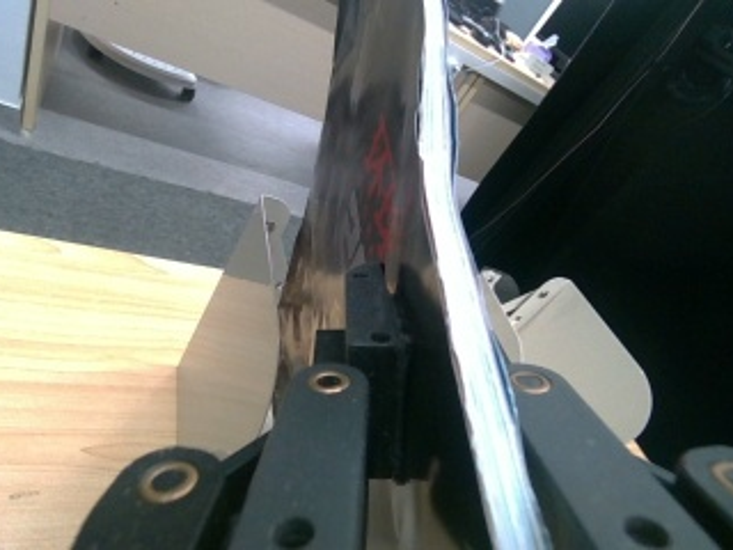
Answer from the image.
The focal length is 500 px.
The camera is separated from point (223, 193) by 1.6 m.
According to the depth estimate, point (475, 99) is 1.7 m from the camera.
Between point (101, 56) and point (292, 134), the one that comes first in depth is point (101, 56).
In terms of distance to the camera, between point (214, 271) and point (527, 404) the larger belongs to point (214, 271).
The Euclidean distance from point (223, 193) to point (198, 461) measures 1.6 m.
